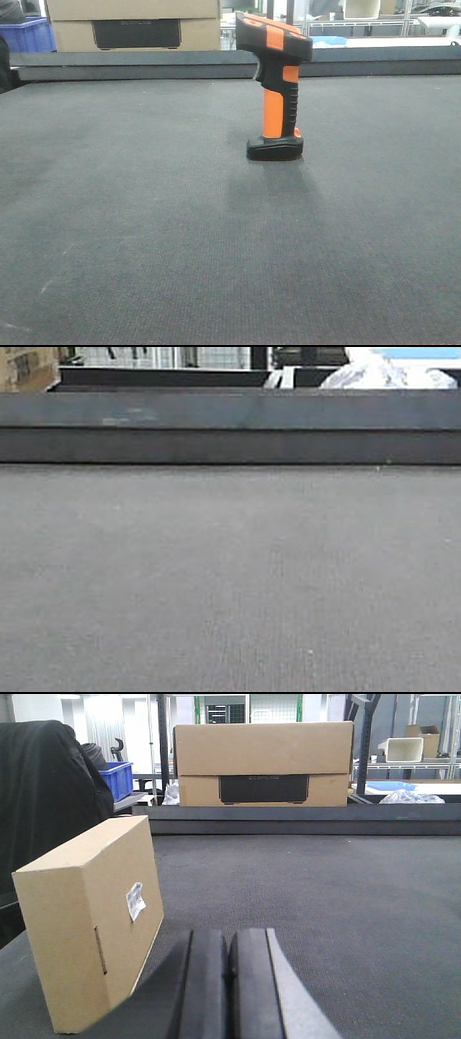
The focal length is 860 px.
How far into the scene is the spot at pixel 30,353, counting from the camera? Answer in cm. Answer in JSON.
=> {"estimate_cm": 108.9}
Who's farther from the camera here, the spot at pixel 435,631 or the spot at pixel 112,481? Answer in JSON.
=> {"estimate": "spot at pixel 112,481"}
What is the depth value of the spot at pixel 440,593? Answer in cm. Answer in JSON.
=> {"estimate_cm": 59.2}
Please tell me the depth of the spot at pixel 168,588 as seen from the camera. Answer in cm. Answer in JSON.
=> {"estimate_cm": 61.9}
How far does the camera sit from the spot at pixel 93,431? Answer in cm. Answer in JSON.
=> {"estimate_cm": 95.6}
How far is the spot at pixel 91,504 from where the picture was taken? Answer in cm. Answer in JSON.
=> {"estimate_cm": 81.7}
